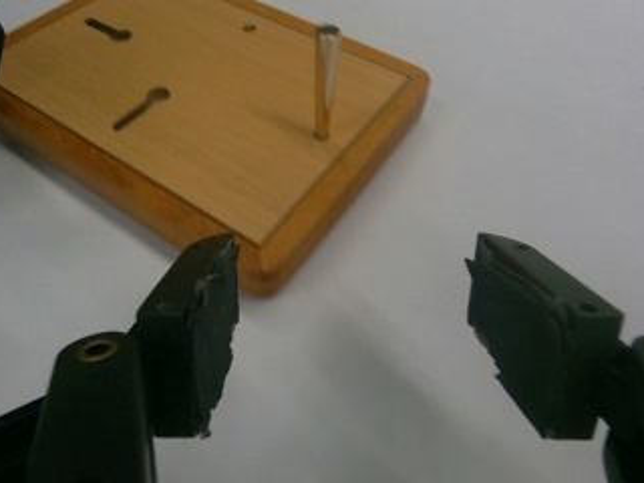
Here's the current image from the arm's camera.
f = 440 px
**Say which is nearer to the lens: the spot at pixel <79, 411> or the spot at pixel <113, 33>.**
The spot at pixel <79, 411>.

**Quick one: the spot at pixel <453, 258> or the spot at pixel <206, 320>, which is farther out from the camera?**
The spot at pixel <453, 258>.

**What distance is the spot at pixel <188, 258> from the camera at?**
85 mm.

**How far would I have to move to get from the spot at pixel <206, 320> to the spot at pixel <188, 258> in a straight line?**
17 mm.

**Estimate the distance from the camera to the spot at pixel <435, 327>.**
148 mm.

